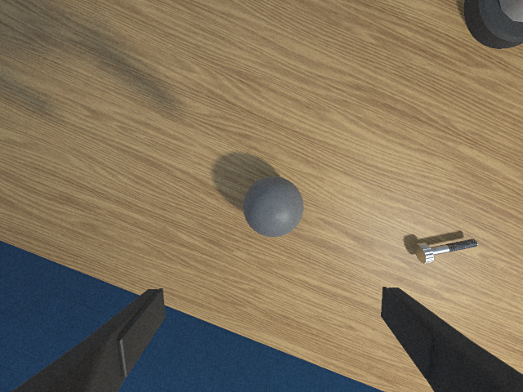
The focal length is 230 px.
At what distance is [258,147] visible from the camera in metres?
0.276

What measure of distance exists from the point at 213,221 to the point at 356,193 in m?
0.181

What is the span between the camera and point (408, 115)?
0.260 metres

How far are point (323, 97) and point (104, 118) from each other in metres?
0.257

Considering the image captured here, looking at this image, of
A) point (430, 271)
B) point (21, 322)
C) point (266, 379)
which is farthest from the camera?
point (266, 379)

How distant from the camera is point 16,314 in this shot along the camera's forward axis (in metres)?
0.495

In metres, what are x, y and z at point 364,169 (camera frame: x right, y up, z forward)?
(0.123, 0.031, 0.276)

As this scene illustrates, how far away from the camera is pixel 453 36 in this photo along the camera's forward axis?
0.241 m

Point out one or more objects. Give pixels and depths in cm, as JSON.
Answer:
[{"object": "ball", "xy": [273, 207], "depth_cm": 22.3}, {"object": "bolt", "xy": [429, 252], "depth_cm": 27.1}]

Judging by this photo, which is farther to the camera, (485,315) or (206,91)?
(485,315)

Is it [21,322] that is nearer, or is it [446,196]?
[446,196]

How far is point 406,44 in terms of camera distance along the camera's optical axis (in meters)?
0.244

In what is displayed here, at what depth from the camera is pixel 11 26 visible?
259 millimetres

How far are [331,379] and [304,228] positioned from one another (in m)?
0.627

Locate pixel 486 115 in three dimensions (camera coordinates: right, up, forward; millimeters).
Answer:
(248, 89, 256)

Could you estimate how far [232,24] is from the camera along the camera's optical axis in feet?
0.813

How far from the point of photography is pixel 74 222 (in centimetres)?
30.9

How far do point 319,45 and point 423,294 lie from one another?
33.5cm
